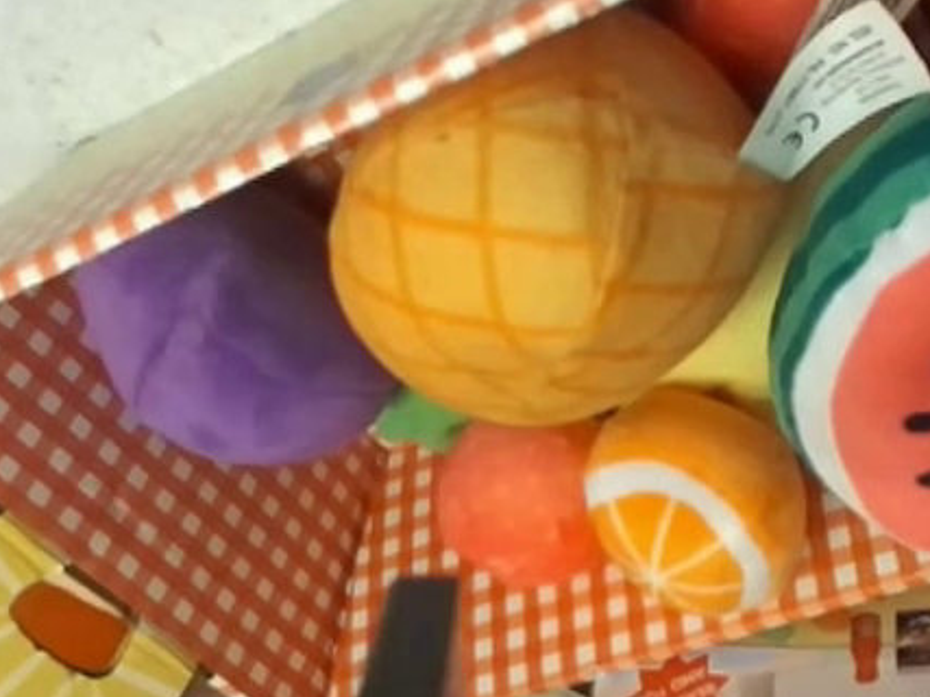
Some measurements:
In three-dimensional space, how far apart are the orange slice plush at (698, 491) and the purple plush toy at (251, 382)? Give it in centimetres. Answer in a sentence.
Between the orange slice plush at (698, 491) and the purple plush toy at (251, 382), the distance is 10.7 centimetres.

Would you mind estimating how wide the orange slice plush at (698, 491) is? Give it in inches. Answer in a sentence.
Edge to edge, the orange slice plush at (698, 491) spans 2.2 inches.

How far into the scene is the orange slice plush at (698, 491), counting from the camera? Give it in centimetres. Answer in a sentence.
Along the camera's viewing axis, the orange slice plush at (698, 491) is 36.6 centimetres out.

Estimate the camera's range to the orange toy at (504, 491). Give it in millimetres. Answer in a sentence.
The distance from the camera to the orange toy at (504, 491) is 403 millimetres.

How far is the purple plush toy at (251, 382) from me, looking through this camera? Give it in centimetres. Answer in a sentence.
From where the picture was taken, the purple plush toy at (251, 382) is about 37.2 centimetres away.

